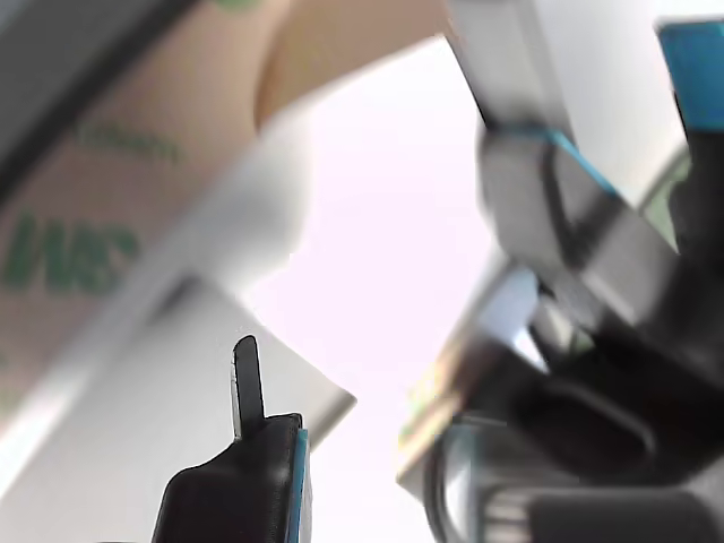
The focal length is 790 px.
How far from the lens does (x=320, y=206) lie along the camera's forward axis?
0.148 m

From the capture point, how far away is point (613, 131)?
460 millimetres

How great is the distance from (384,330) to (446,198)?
3.5cm

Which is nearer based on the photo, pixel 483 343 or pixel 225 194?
pixel 225 194

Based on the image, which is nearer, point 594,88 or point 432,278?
point 432,278

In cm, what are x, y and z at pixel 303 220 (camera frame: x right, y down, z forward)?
(-1.3, -1.3, 14.6)

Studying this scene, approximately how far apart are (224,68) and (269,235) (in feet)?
0.126

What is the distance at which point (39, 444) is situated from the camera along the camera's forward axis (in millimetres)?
128

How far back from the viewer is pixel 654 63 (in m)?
0.456

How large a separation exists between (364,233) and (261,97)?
0.156ft

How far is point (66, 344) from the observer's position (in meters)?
0.121

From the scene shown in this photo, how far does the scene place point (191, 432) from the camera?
0.158 m

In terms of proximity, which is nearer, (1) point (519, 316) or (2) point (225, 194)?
(2) point (225, 194)

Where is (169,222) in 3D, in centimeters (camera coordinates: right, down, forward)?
(-3.3, -1.1, 12.3)

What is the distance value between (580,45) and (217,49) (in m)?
0.319

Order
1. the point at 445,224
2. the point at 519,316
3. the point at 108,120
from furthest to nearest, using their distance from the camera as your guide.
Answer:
the point at 519,316
the point at 445,224
the point at 108,120

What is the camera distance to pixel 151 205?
118 mm

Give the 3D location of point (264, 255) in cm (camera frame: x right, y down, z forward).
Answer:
(-2.1, -0.6, 14.4)

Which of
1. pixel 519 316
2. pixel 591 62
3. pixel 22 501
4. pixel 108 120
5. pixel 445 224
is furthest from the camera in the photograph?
pixel 591 62

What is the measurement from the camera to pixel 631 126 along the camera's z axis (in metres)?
0.475

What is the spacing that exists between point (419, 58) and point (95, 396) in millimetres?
88

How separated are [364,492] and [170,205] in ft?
0.439

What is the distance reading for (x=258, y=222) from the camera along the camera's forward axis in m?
0.138
